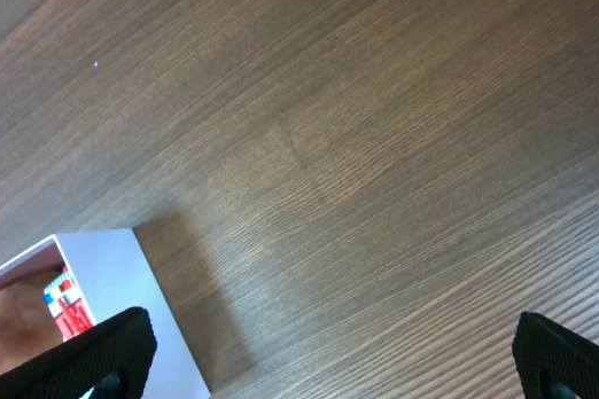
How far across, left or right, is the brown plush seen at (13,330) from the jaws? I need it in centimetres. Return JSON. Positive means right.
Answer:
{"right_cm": -27.9}
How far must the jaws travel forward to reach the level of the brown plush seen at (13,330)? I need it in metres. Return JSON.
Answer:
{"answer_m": 0.167}
